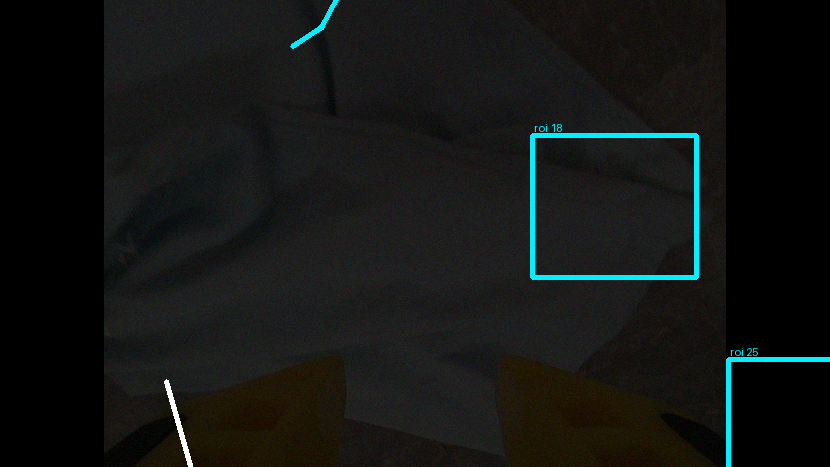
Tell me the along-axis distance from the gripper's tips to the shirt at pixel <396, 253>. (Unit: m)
Looks like 0.066 m.
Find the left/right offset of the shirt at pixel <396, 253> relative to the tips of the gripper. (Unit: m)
0.010 m left to line up with the shirt at pixel <396, 253>.
